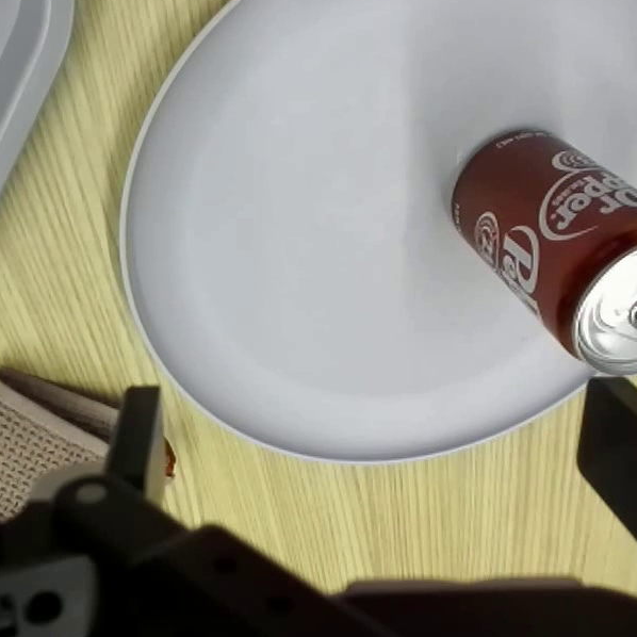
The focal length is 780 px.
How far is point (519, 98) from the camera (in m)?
0.322
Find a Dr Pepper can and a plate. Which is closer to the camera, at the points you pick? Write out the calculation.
Dr Pepper can: pixel (588, 254), depth ≈ 25.5 cm
Plate: pixel (282, 216), depth ≈ 34.0 cm
Comparison: 25.5 < 34.0
Closer: Dr Pepper can
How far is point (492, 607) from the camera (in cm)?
9.0
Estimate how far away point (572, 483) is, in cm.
46.5
